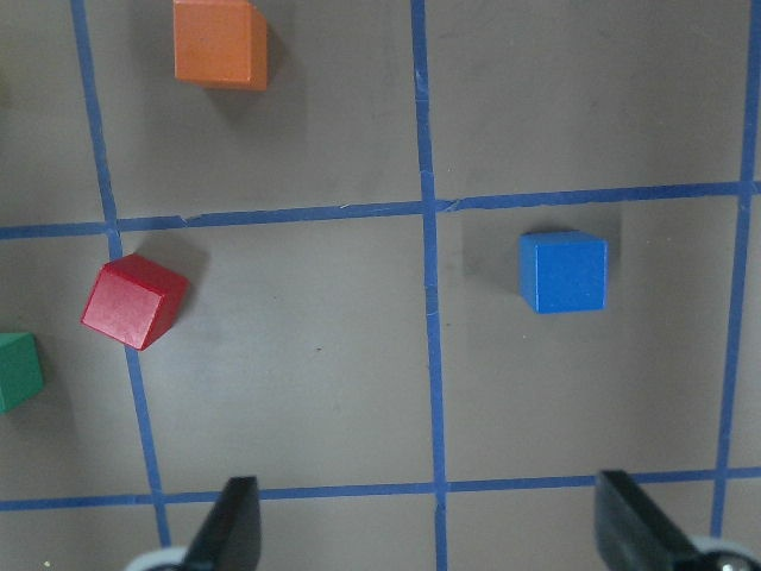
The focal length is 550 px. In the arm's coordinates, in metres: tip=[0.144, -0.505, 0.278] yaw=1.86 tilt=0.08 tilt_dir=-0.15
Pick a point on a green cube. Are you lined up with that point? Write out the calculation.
Green cube: pixel (19, 363)
Where the gripper would land: (410, 301)
Gap right in the picture: about -0.306 m
Gap up in the picture: about -0.040 m
Picture right, in the arm's axes = (cos(yaw), sin(yaw)) = (cos(1.86), sin(1.86)) = (-0.285, 0.958)
Picture up, in the arm's axes = (-sin(yaw), cos(yaw)) = (-0.958, -0.285)
Move = gap right * picture right + gap up * picture up = -0.306 * (-0.285, 0.958) + (-0.040) * (-0.958, -0.285) = (0.126, -0.282) m
New position = tip + move = (0.144, -0.505) + (0.126, -0.282) = (0.270, -0.787) m
Distance to move = sqrt(0.126^2 + (-0.282)^2) = 0.309 m
Lined up (within 0.02 m)? 0.309 >= 0.02, so no
